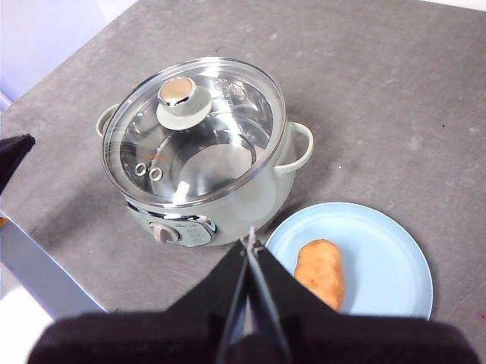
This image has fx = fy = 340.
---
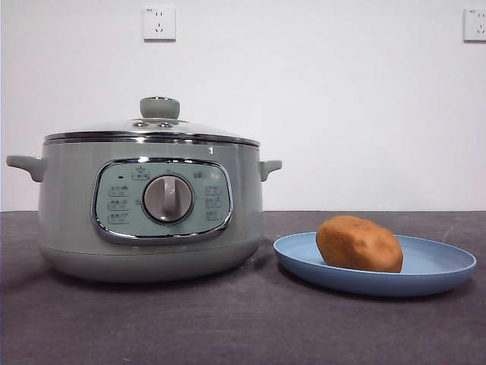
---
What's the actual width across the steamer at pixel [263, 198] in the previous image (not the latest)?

About 23.5cm.

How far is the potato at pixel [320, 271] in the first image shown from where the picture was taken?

About 38.7cm.

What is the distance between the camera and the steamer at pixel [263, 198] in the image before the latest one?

About 42.5cm.

